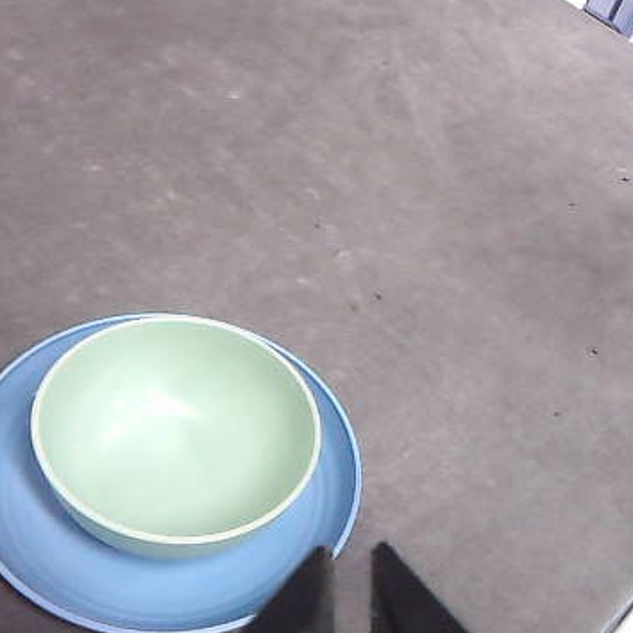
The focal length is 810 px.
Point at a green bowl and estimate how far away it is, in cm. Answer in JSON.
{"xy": [174, 428], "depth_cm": 45.1}
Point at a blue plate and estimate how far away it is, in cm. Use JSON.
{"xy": [108, 589], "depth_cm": 38.4}
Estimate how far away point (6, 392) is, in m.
0.430
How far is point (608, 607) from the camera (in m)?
0.452
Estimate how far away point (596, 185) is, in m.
0.758
